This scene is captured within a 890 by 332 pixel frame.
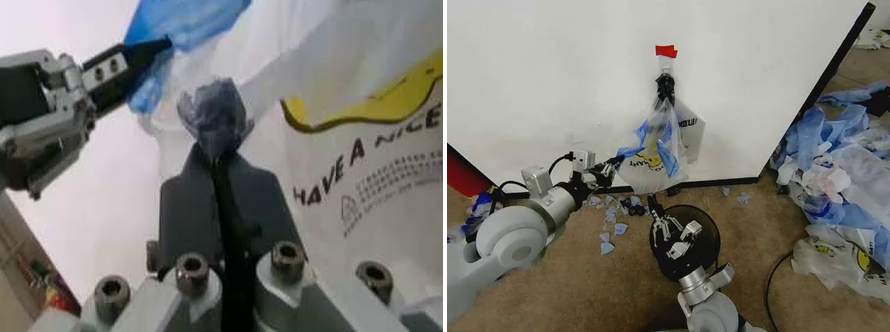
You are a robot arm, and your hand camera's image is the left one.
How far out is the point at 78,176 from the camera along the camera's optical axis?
0.665 m

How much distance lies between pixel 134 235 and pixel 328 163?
0.347 metres

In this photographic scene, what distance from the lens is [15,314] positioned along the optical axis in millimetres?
1913

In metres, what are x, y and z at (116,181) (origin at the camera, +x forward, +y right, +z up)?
(0.633, -0.173, -0.020)

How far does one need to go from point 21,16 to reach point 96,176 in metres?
0.227

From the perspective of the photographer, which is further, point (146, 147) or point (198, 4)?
point (146, 147)

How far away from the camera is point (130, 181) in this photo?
0.618m

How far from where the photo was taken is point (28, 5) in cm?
56.9

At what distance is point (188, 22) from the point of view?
0.835 feet

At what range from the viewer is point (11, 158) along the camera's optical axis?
201mm

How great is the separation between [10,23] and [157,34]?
469mm

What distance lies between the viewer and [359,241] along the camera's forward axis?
0.484 metres

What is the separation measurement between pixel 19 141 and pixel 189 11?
123 millimetres

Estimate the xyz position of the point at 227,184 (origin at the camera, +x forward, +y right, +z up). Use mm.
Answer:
(117, 2, -4)

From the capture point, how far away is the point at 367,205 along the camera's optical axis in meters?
0.460

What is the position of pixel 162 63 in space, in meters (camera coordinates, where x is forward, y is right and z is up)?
(0.255, -0.039, 0.050)

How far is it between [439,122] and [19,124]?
1.155ft

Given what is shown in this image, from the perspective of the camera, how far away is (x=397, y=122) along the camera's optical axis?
15.69 inches

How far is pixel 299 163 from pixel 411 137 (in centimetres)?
12.0
